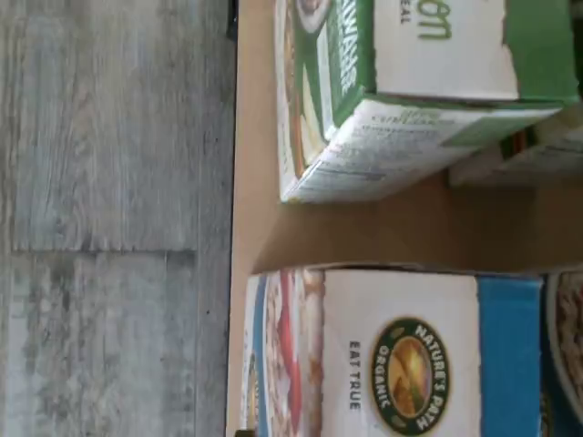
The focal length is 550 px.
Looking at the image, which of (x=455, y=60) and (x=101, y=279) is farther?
(x=101, y=279)

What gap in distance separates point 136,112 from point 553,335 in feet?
1.079

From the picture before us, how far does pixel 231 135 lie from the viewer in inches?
16.98

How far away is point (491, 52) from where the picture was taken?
156 millimetres

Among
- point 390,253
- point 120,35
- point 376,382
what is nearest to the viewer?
point 376,382

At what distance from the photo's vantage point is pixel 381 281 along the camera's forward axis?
0.144 m

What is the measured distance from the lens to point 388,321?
0.469ft

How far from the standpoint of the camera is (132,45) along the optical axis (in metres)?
0.431

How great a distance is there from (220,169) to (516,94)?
11.71 inches

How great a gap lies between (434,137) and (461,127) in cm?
1.2

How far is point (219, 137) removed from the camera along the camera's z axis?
43.0cm

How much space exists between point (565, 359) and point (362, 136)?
5.31 inches

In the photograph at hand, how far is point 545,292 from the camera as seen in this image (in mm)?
247

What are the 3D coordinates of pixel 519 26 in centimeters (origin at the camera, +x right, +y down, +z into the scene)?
(6.3, -5.8, 15.9)

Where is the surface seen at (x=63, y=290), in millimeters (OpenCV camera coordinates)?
(-172, 45, 404)

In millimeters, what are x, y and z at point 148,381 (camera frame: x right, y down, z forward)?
(-110, 112, 403)

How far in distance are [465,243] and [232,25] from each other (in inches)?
9.38

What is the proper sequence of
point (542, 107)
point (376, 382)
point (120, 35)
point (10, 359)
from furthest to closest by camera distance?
point (120, 35) > point (10, 359) > point (542, 107) > point (376, 382)

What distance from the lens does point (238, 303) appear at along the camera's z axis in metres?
0.339

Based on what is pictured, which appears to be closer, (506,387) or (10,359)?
(506,387)

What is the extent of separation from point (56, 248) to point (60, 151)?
0.073m

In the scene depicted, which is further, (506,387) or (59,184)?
(59,184)

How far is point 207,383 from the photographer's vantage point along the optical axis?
1.339ft
